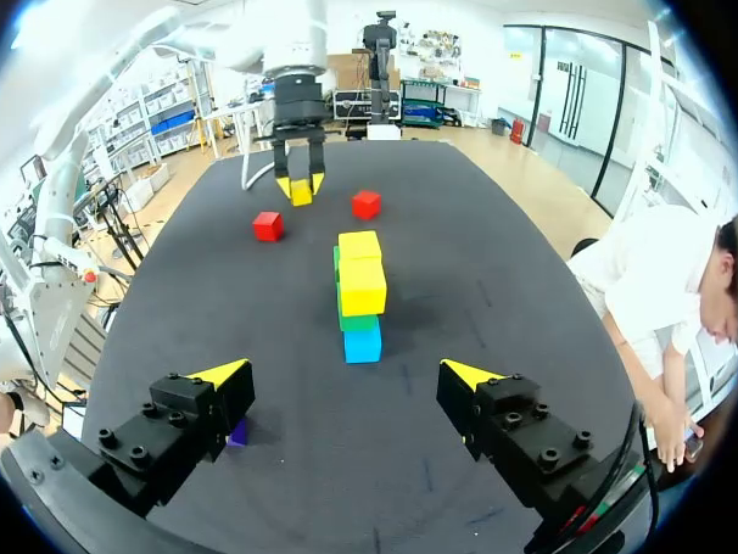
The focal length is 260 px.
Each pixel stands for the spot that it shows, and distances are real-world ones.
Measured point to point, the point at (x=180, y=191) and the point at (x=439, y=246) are 293cm apart.
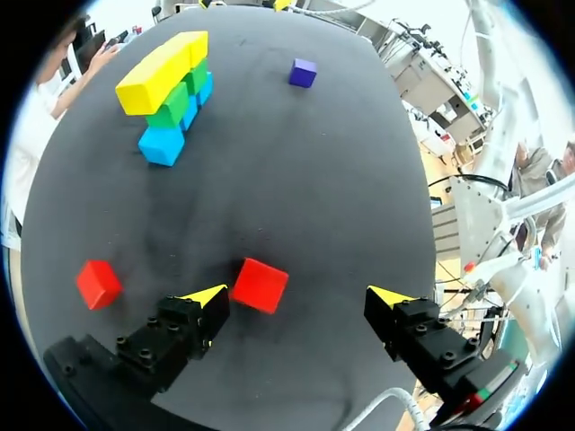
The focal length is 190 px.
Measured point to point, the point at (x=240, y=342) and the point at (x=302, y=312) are 6cm apart.
